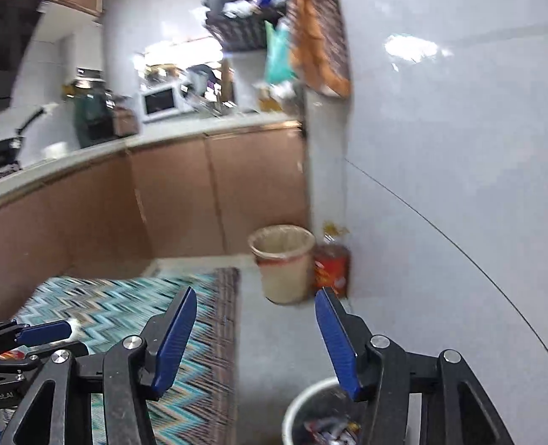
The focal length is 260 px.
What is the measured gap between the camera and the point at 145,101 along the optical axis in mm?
1572

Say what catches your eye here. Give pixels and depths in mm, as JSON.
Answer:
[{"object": "white bin", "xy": [294, 409], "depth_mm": 433}]

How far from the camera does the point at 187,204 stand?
130.4cm

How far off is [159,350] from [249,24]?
1356 mm

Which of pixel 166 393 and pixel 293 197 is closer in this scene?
pixel 166 393

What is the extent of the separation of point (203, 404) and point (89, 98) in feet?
5.075

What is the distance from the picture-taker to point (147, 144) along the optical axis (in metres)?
1.177

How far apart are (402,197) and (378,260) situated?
0.250m

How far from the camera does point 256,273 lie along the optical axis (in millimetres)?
1385

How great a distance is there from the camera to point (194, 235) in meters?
1.378

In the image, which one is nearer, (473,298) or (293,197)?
(473,298)

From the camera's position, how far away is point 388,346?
7.6cm

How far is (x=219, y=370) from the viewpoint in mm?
324

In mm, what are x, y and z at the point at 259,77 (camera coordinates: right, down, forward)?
(-86, -976, 1547)

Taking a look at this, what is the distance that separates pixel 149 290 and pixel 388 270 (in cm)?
59.3

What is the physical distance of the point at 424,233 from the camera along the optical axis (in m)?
0.437

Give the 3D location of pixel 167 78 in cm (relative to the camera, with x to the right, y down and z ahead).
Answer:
(-75.6, -106.0, 156.2)

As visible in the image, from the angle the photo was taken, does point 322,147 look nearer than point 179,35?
Yes
